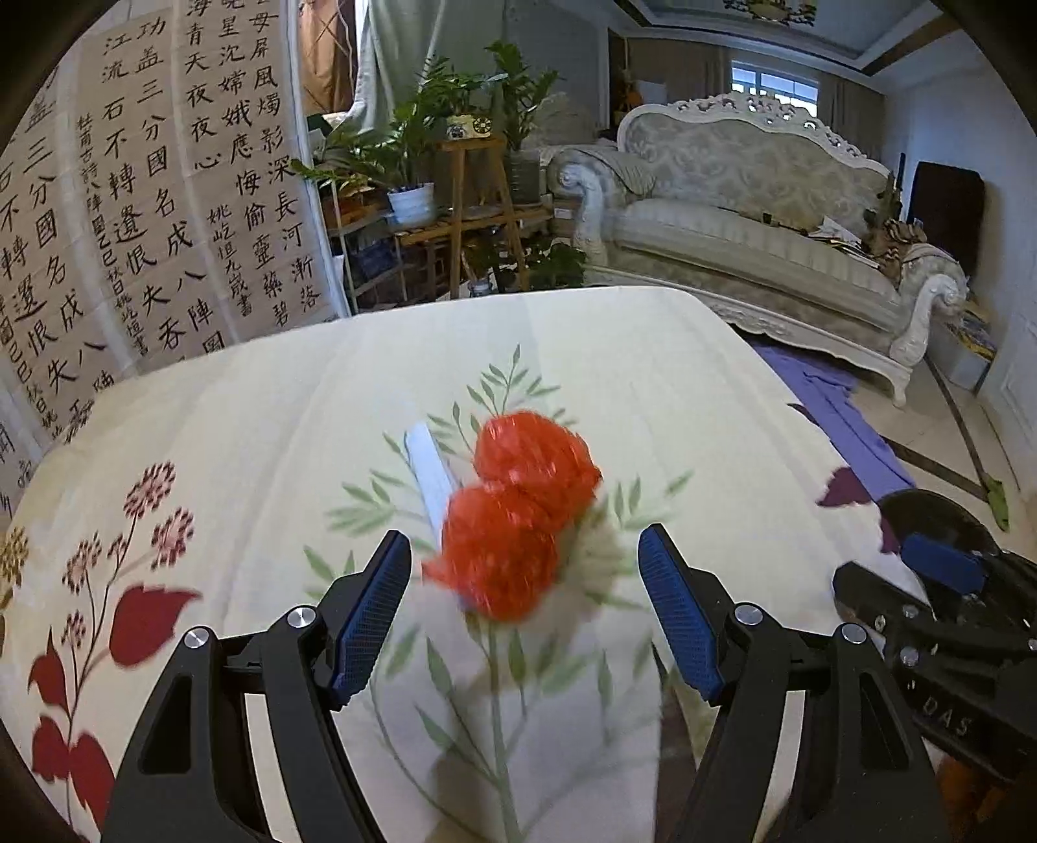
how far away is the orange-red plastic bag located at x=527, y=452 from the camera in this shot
14.0 centimetres
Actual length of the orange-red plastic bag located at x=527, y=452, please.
5.1 centimetres
